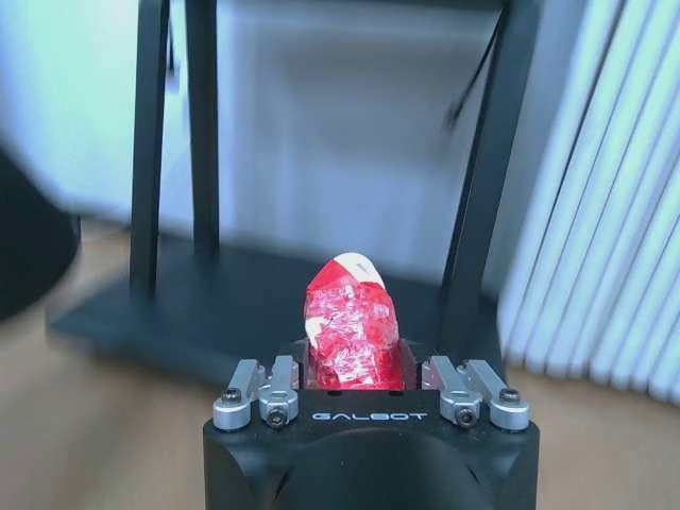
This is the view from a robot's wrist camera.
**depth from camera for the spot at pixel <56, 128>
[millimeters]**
1010

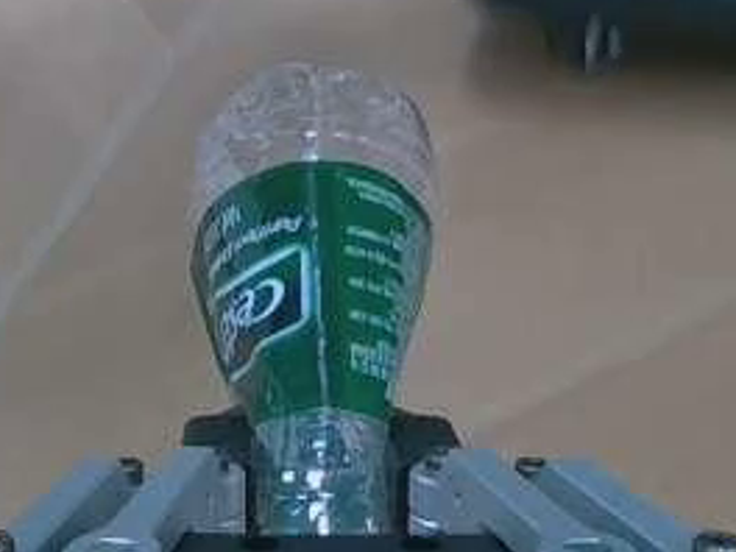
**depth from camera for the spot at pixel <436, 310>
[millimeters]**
415

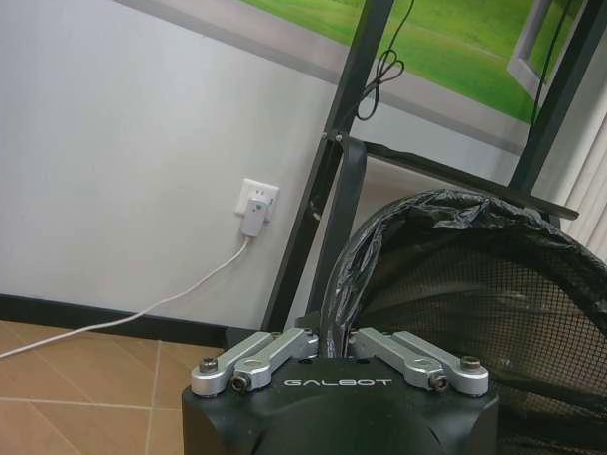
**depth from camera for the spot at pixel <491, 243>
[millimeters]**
267

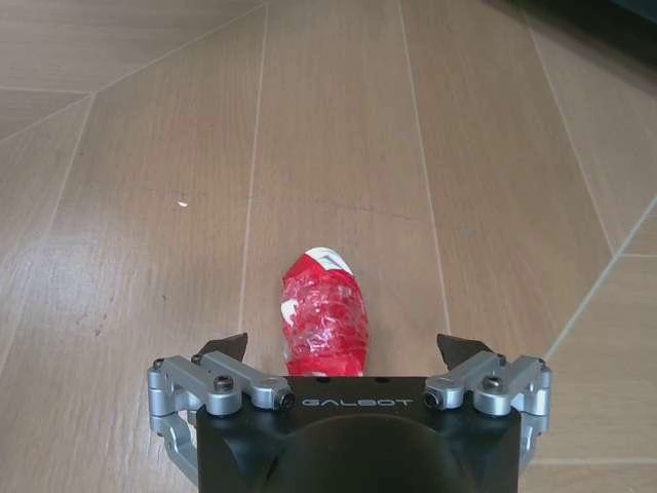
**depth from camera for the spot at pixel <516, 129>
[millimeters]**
343

